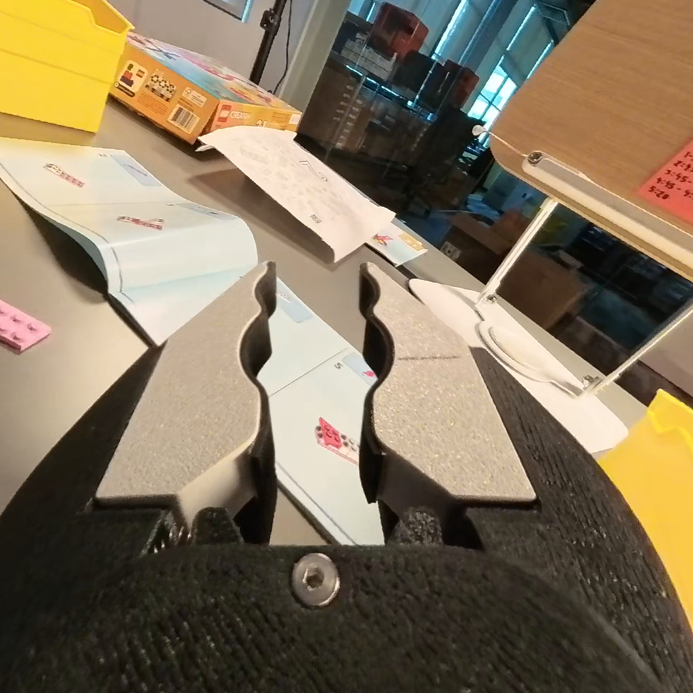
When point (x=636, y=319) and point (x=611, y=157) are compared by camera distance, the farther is point (x=636, y=319).
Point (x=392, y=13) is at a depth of 3.4 m.
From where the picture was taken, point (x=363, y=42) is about 3.2 m away.
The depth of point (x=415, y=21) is 3.4 m.
